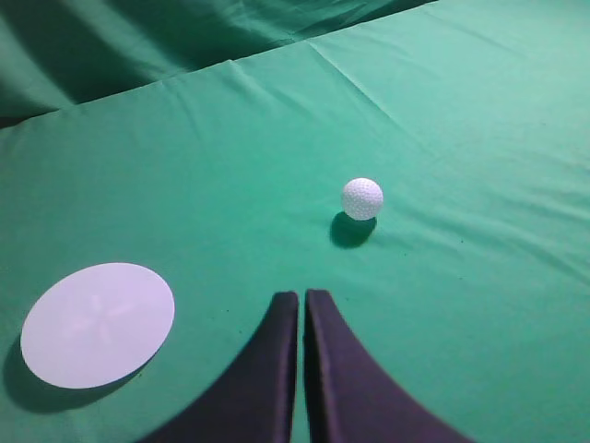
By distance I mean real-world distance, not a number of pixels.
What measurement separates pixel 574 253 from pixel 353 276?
0.188 meters

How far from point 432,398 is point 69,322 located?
0.293 meters

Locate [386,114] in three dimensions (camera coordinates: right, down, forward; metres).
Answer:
(0.115, -0.115, 0.573)

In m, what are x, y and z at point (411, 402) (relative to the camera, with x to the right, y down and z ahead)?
(0.018, 0.031, 0.072)

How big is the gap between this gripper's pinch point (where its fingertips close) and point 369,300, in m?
0.266

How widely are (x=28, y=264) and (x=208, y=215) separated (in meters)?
0.179

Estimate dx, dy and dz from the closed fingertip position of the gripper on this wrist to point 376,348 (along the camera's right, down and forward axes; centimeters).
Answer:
(5.9, 7.6, 22.4)

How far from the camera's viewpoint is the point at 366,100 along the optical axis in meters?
0.603

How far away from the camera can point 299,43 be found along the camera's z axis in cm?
75.5

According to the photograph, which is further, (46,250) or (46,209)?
(46,209)

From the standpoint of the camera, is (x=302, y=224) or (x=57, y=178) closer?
(x=302, y=224)

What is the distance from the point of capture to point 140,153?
1.867 feet

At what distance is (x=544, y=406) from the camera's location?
11.89 inches

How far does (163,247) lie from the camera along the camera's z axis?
446 mm

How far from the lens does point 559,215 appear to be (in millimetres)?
421

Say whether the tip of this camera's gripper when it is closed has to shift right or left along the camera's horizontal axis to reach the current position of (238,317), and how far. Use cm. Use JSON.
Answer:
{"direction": "left", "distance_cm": 5.0}

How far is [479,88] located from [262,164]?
12.02 inches

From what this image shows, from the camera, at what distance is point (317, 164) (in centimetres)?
51.4

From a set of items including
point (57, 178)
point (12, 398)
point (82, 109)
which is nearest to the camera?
point (12, 398)

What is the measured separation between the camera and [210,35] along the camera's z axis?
0.730 m

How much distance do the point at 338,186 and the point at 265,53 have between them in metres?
0.360

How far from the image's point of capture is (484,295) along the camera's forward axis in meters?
0.368

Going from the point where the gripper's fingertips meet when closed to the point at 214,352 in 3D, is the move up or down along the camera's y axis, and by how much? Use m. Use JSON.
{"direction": "down", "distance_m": 0.083}

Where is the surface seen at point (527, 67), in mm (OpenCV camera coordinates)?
(314, -187, 617)

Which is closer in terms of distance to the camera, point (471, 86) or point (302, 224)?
point (302, 224)

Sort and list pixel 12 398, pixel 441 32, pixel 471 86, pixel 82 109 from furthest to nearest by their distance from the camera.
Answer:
pixel 441 32, pixel 82 109, pixel 471 86, pixel 12 398

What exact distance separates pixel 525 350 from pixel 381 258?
13.0 cm
